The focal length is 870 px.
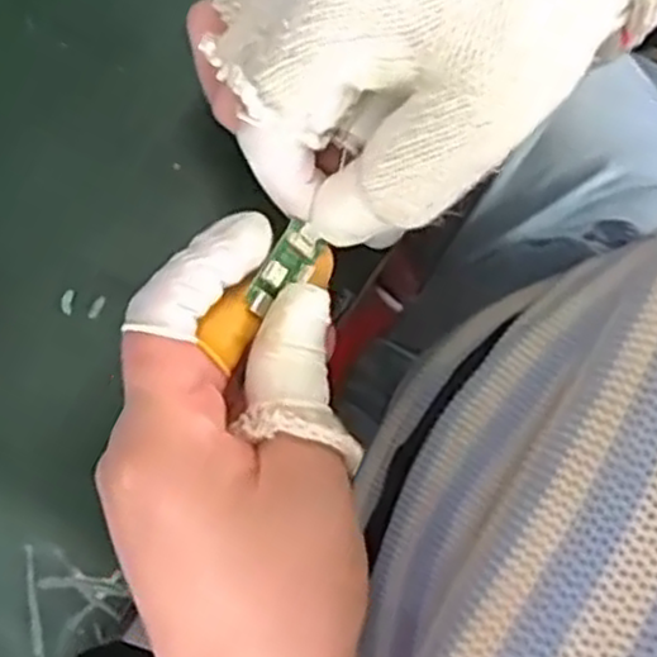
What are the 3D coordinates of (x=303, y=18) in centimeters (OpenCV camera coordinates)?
(-0.7, -8.4, 22.9)

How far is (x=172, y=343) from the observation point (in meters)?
0.23

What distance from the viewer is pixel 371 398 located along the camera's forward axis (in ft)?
1.49

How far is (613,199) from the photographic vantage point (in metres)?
0.52

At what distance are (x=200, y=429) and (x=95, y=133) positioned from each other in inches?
6.45

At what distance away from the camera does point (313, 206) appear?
0.853 feet

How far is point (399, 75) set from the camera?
0.24 m

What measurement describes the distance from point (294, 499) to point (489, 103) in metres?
0.12

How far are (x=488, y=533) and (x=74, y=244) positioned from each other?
0.18m

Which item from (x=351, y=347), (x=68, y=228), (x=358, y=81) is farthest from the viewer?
(x=351, y=347)

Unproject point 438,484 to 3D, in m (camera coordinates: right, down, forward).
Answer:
(0.040, 0.056, 0.343)

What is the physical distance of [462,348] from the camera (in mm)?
405

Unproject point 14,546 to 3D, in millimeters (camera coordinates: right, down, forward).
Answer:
(-115, 79, 323)

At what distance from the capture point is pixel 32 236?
333mm

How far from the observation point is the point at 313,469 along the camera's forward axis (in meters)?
0.24

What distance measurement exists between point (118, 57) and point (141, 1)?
2.6cm

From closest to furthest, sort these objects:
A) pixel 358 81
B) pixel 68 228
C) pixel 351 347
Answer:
pixel 358 81, pixel 68 228, pixel 351 347

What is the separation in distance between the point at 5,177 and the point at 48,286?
0.158 ft

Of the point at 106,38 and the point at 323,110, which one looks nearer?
the point at 323,110

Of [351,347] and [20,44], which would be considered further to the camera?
[351,347]

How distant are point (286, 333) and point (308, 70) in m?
0.07

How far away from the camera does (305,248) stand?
0.27 m
